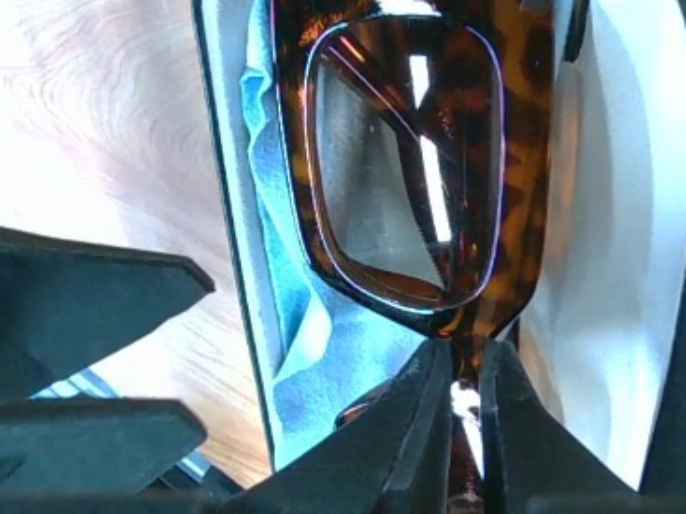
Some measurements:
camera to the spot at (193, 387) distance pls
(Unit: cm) around 36.8cm
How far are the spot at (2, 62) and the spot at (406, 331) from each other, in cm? around 28.8cm
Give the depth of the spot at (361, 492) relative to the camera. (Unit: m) around 0.080m
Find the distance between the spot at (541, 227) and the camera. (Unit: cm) around 13.0cm
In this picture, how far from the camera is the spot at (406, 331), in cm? around 14.8cm
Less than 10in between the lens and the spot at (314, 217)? yes
